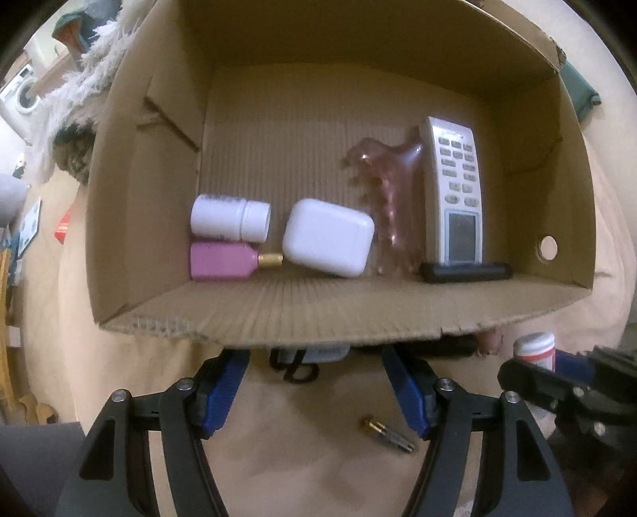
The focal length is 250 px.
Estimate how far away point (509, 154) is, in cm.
15.9
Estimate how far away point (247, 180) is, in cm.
15.3
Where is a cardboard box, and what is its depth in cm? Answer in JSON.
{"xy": [249, 99], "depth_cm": 14.5}
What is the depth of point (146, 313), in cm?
7.5
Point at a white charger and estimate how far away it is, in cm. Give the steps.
Pixel: (328, 238)
Opposite edges: (286, 226), (370, 248)
Size in pixels = sqrt((370 - 286)**2 + (248 - 226)**2) = 87 px
True size ~ 5.3 cm
Distance = focal length * true size / size in pixels = 250 * 5.3 / 87 = 15.2 cm
